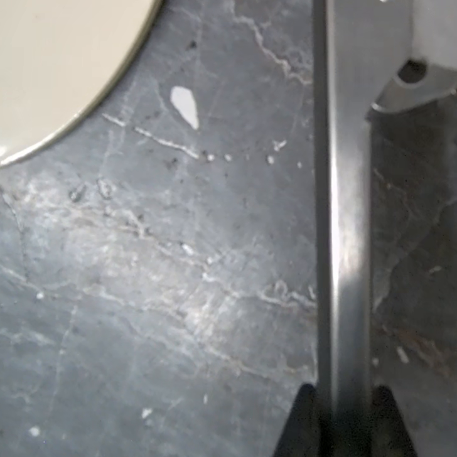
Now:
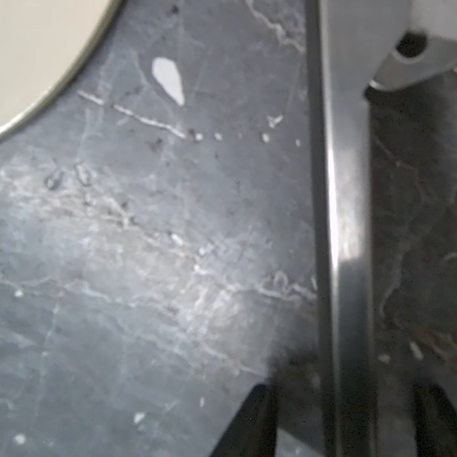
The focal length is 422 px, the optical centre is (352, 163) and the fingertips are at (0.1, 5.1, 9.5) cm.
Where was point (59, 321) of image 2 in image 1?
[77, 321]
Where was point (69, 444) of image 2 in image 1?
[80, 436]
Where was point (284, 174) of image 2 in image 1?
[286, 192]
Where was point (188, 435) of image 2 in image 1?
[191, 430]
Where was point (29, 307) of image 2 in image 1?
[49, 308]
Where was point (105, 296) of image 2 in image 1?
[120, 300]
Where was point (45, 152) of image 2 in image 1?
[70, 167]
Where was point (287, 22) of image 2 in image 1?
[292, 59]
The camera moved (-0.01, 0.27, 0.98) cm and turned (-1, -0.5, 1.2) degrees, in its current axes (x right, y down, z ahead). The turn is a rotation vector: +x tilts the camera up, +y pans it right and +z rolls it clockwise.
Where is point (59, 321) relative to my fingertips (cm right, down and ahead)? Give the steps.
Same point in image 1: (77, 321)
Lens distortion: small
Without the rotation = (77, 321) rotated by (1, 0.5, -1.2) degrees = (87, 317)
Shift in x = 87 - 59 = 28 px
Pixels from centre = 87 - 352 = -265 px
Depth = (focal length * move right - pixels from centre * move ahead) / shift = (422 * (-0.01) - (-265) * 0.98) / 28 = (-4.22 - (-259.7)) / 28 = 255.48 / 28 = 9.1 cm
Right of the camera: about -6.3 cm
Down from the camera: about 3.2 cm
From the fingertips = (right, down, depth) - fingertips = (-6.3, 3.2, 9.1) - (0.1, 5.1, 9.5) = (-6.4, -1.9, -0.4) cm
If I closed now, would that point be between the fingertips? no
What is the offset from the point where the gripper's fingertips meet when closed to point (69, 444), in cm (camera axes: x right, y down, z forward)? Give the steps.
Same point in image 1: (80, 436)
Lens distortion: small
Without the rotation = (80, 436) rotated by (1, 0.5, -1.2) degrees = (94, 430)
Shift in x = 94 - 69 = 25 px
Pixels from centre = 94 - 352 = -258 px
Depth = (focal length * move right - pixels from centre * move ahead) / shift = (422 * (-0.01) - (-258) * 0.98) / 25 = (-4.22 - (-252.84)) / 25 = 248.62 / 25 = 9.9 cm
Right of the camera: about -6.7 cm
Down from the camera: about 6.2 cm
From the fingertips = (right, down, depth) - fingertips = (-6.7, 6.2, 9.9) - (0.1, 5.1, 9.5) = (-6.8, 1.1, 0.4) cm
If I closed now, would that point be between the fingertips? no
